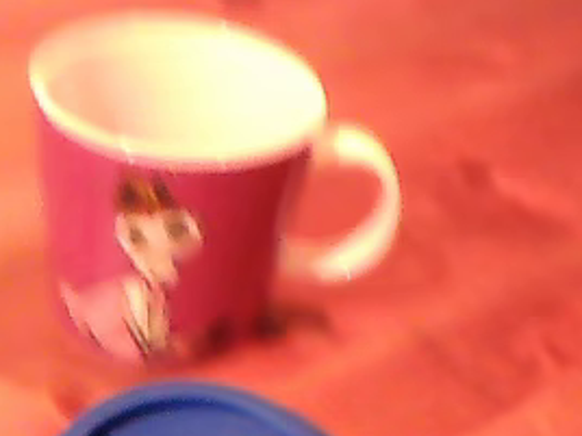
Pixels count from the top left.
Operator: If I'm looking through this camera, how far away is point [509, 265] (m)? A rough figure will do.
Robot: 0.37 m.
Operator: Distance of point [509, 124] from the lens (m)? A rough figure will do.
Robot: 0.47 m.
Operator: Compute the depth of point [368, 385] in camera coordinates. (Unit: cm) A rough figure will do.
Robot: 30 cm.
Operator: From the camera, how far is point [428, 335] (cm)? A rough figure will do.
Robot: 33 cm.
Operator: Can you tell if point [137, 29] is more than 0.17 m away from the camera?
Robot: Yes.
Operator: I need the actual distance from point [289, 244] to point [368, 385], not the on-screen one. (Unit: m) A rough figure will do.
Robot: 0.05 m.
